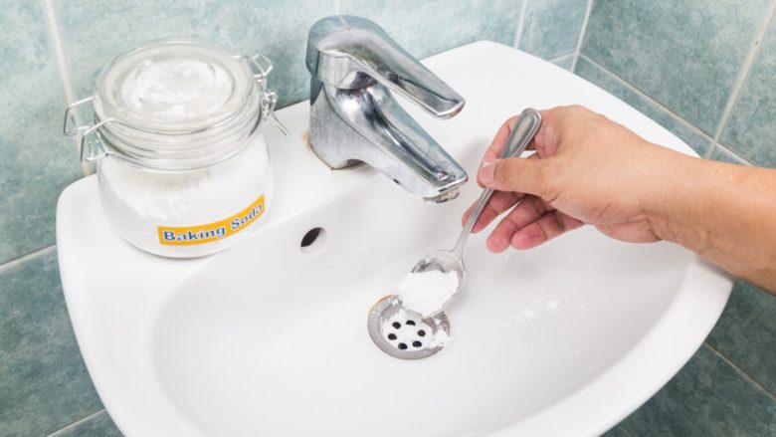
Q1. Checking: how far is the wire bail closure at (x=97, y=145) from the metal spoon at (x=456, y=253)? A rough figure will do.
A1. 10 inches

Q2. Can you tell how far the glass jar at (x=180, y=145) is from the camera? A rough figure will do.
A2. 27 inches

Q3. Ranking the metal spoon at (x=456, y=253) and pixel (x=197, y=167) by distance from the camera, which comes out farther?
A3. The metal spoon at (x=456, y=253)

Q4. Distance from camera: which is greater, pixel (x=630, y=7) or the wire bail closure at (x=97, y=145)?
A4. Pixel (x=630, y=7)

Q5. How far from the camera would you say the metal drain strainer at (x=406, y=330) is? A rough figure will do.
A5. 33 inches

Q6. Can you tell how far the jar metal clasp at (x=268, y=97) is from the camera? A rough figure will do.
A6. 29 inches

Q7. Distance, the glass jar at (x=180, y=145) to the metal drain strainer at (x=406, y=330)? A rough figure will do.
A7. 10 inches

